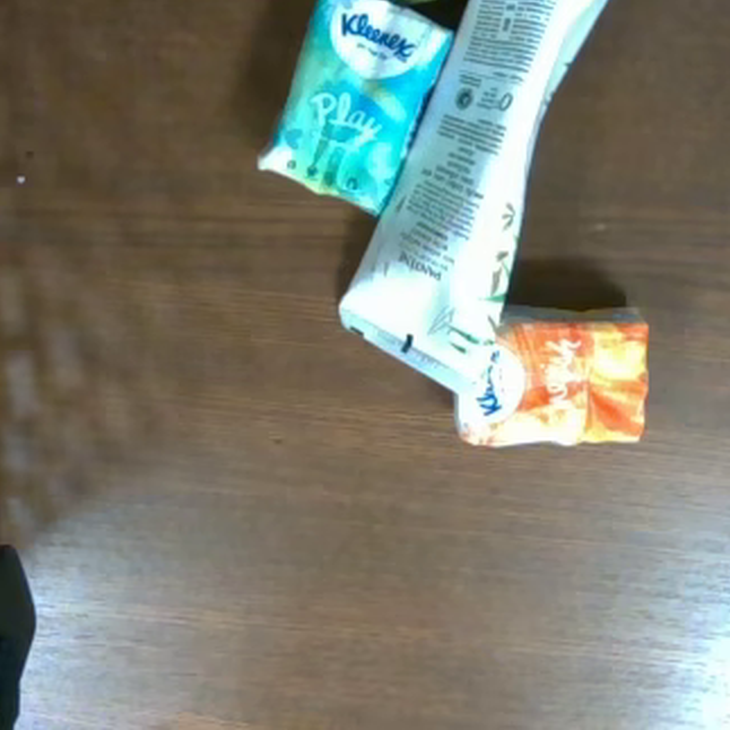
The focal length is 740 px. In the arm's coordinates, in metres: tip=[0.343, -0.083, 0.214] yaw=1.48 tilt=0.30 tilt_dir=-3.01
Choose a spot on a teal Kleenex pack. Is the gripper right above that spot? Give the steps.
Teal Kleenex pack: pixel (374, 53)
Going straight down, the gripper lands at: (429, 334)
Gap right in the picture ≈ -0.022 m
Gap up in the picture ≈ 0.103 m
Picture right, in the arm's axes = (cos(yaw), sin(yaw)) = (cos(1.48), sin(1.48)) = (0.091, 0.996)
Picture up, in the arm's axes = (-sin(yaw), cos(yaw)) = (-0.996, 0.091)
Move = gap right · picture right + gap up · picture up = -0.022 · (0.091, 0.996) + 0.103 · (-0.996, 0.091) = (-0.105, -0.013) m
New position = tip + move = (0.343, -0.083) + (-0.105, -0.013) = (0.238, -0.096) m
Distance to move = √((-0.105)² + (-0.013)²) = 0.106 m
Lined up (within 0.02 m)? 0.106 ≥ 0.02, so no
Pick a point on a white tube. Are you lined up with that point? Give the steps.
White tube: pixel (423, 301)
Going straight down, the gripper lands at: (429, 334)
Gap right in the picture ≈ -0.002 m
Gap up in the picture ≈ 0.013 m
Picture right, in the arm's axes = (cos(yaw), sin(yaw)) = (cos(1.48), sin(1.48)) = (0.091, 0.996)
Picture up, in the arm's axes = (-sin(yaw), cos(yaw)) = (-0.996, 0.091)
Move = gap right · picture right + gap up · picture up = -0.002 · (0.091, 0.996) + 0.013 · (-0.996, 0.091) = (-0.013, -0.001) m
New position = tip + move = (0.343, -0.083) + (-0.013, -0.001) = (0.330, -0.084) m
Distance to move = √((-0.013)² + (-0.001)²) = 0.013 m
Lined up (within 0.02 m)? 0.013 < 0.02, so yes
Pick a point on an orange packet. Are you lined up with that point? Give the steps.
Orange packet: pixel (563, 392)
Going straight down, the gripper lands at: (429, 334)
Gap right in the picture ≈ 0.053 m
Gap up in the picture ≈ -0.024 m
Picture right, in the arm's axes = (cos(yaw), sin(yaw)) = (cos(1.48), sin(1.48)) = (0.091, 0.996)
Picture up, in the arm's axes = (-sin(yaw), cos(yaw)) = (-0.996, 0.091)
Move = gap right · picture right + gap up · picture up = 0.053 · (0.091, 0.996) + (-0.024) · (-0.996, 0.091) = (0.029, 0.051) m
New position = tip + move = (0.343, -0.083) + (0.029, 0.051) = (0.372, -0.032) m
Distance to move = √(0.029² + 0.051²) = 0.059 m
Lined up (within 0.02 m)? 0.059 ≥ 0.02, so no
